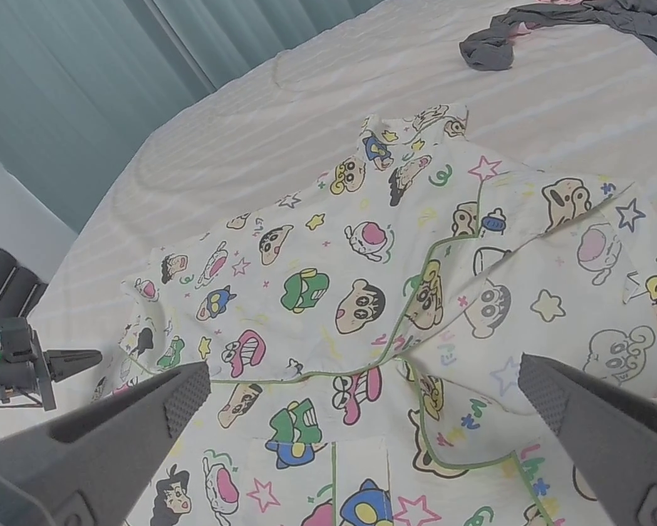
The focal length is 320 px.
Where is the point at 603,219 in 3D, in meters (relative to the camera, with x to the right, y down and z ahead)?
(0.201, -0.024, 0.188)

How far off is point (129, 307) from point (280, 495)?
1.290ft

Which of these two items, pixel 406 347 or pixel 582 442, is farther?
pixel 406 347

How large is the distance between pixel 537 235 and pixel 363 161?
0.207 metres

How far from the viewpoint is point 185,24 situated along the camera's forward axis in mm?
1161

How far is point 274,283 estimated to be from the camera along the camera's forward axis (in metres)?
0.331

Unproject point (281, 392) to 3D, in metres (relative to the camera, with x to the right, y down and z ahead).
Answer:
(-0.038, 0.104, 0.256)

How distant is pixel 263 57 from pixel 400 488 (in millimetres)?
1605

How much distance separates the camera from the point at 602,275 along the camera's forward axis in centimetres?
17.4

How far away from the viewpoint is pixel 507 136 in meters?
0.291

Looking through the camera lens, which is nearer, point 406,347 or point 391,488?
point 391,488

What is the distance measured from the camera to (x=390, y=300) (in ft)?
0.820

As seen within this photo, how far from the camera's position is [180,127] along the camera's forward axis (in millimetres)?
1102

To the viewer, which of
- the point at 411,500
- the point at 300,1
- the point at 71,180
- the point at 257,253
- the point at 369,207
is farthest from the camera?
the point at 71,180

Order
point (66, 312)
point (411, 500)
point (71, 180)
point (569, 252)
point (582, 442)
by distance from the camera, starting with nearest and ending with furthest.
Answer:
point (582, 442) < point (411, 500) < point (569, 252) < point (66, 312) < point (71, 180)

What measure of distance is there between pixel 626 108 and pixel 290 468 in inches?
17.33

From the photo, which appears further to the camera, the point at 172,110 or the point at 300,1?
the point at 172,110

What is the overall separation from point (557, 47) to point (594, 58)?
6.6 centimetres

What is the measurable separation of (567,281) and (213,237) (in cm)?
40.8

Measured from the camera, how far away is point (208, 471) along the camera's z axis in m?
0.242

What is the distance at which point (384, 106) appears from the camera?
0.444m

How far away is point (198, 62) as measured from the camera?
1.306m

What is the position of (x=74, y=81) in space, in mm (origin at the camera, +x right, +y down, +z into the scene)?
(-1394, -893, 1305)
